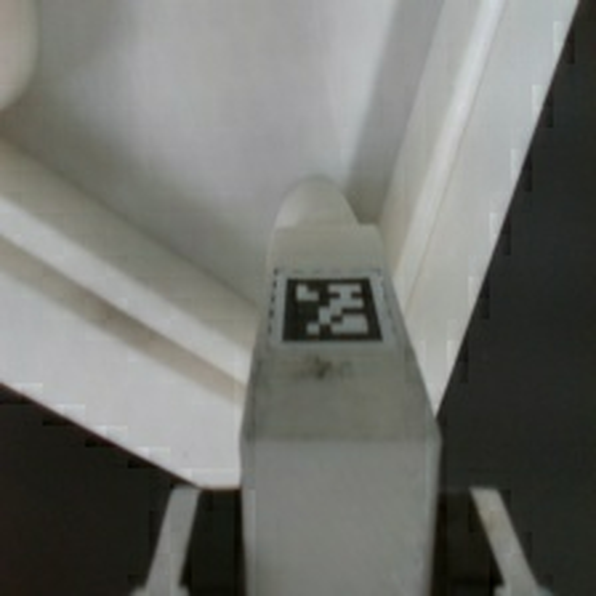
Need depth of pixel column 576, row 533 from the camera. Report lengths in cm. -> Roughly 20.2 centimetres
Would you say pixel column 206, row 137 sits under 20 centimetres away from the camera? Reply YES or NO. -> YES
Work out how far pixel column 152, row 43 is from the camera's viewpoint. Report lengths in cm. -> Roughly 13.6 centimetres
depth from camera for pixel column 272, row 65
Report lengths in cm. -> Roughly 14.1 centimetres
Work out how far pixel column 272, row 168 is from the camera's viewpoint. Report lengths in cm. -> Roughly 14.8 centimetres
